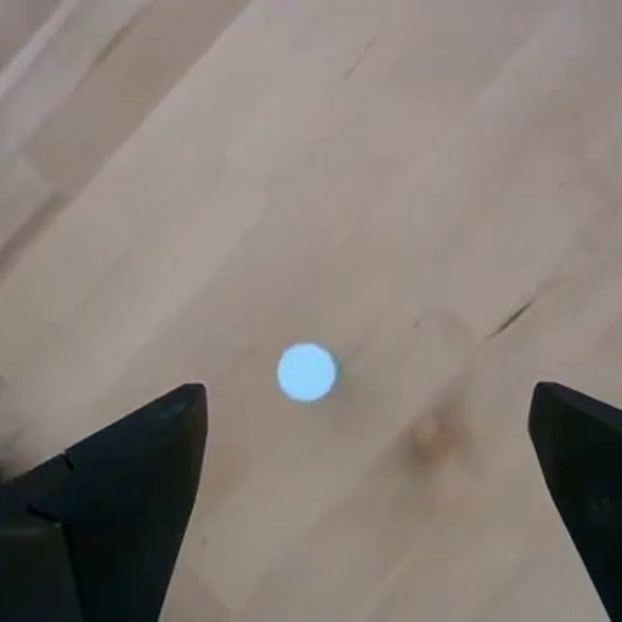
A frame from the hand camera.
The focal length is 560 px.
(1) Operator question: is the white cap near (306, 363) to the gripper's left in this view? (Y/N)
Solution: Y
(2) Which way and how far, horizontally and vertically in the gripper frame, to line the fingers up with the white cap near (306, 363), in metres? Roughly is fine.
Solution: left by 0.01 m, down by 0.05 m
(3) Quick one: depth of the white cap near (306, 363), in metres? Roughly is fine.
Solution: 0.26 m
